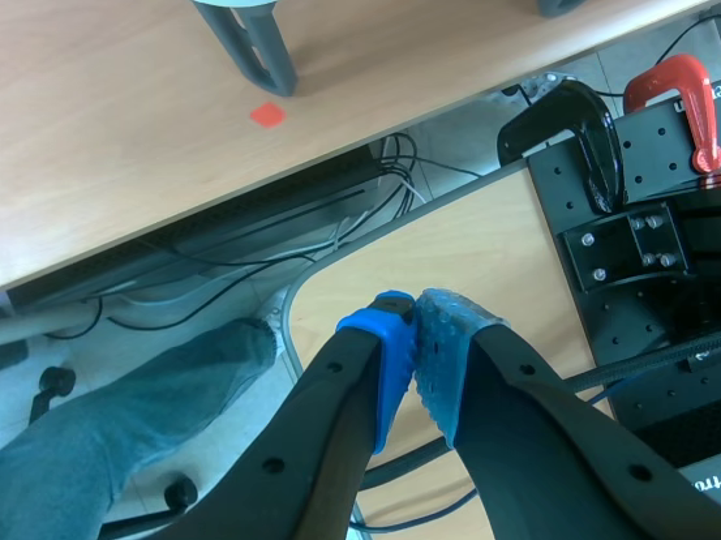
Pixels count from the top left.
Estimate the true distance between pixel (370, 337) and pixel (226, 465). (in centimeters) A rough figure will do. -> 120
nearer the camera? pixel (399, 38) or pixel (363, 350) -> pixel (363, 350)
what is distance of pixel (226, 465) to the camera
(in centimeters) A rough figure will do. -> 118
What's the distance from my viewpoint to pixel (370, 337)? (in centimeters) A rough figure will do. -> 10
